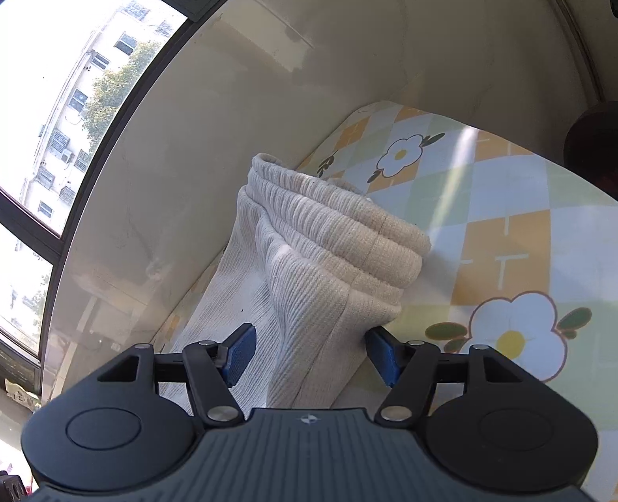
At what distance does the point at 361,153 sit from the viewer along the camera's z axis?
0.31 meters

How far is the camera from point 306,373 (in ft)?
0.38

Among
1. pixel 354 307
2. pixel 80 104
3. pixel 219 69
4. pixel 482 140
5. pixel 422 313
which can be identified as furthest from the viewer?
pixel 80 104

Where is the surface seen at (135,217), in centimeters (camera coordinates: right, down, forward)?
(-30.1, -5.9, 44.7)

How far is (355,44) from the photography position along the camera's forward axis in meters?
0.36

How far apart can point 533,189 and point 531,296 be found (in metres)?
0.06

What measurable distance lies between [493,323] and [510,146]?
0.12m

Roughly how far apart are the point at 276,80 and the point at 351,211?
13.70 inches

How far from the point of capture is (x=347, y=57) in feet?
1.21

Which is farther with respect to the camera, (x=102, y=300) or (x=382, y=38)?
(x=102, y=300)

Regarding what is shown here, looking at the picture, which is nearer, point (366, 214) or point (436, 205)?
point (366, 214)

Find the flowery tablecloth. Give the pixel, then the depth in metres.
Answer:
(508, 233), 0.128 metres

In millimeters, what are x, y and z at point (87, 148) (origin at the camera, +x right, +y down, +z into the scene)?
(-496, -234, 494)

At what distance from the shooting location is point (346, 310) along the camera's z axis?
11.3cm

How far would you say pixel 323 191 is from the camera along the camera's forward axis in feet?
0.42

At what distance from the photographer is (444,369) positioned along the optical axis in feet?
0.26

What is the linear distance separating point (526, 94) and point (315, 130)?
1.515ft

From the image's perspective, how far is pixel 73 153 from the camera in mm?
489
